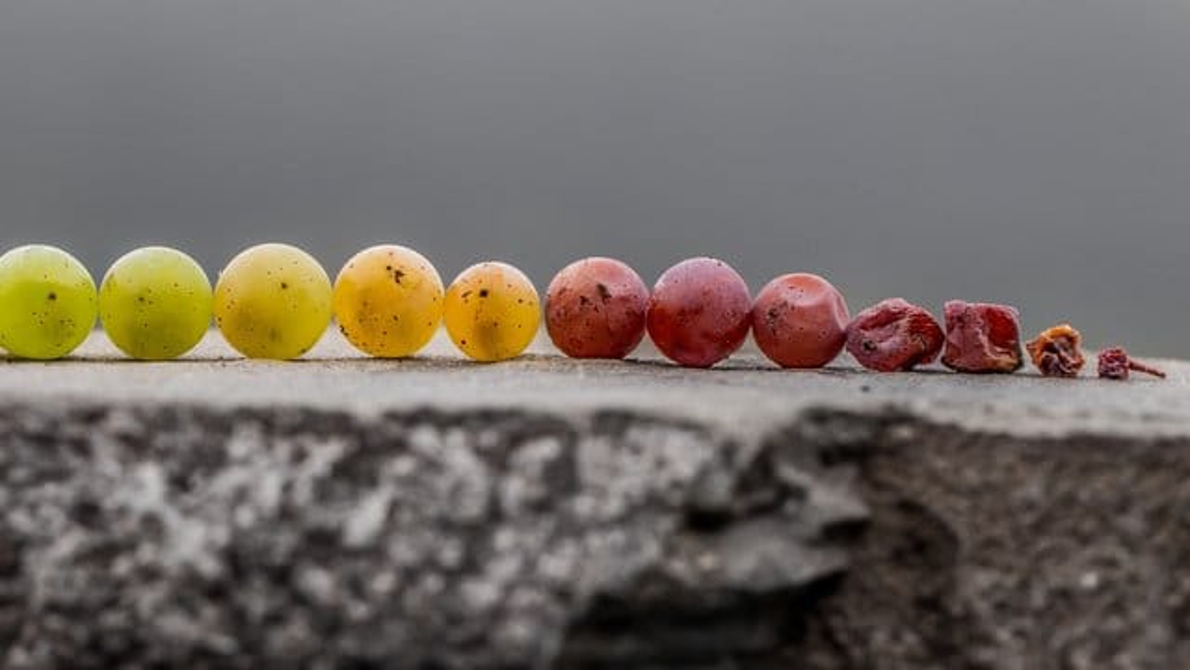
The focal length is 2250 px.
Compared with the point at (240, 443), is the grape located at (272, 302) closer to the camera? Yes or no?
no
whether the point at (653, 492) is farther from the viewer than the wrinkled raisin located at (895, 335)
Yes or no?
no
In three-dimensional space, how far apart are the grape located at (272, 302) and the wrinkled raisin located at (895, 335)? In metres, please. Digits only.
0.080
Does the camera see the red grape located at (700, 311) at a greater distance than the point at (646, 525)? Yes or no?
yes
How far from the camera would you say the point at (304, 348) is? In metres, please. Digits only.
0.293
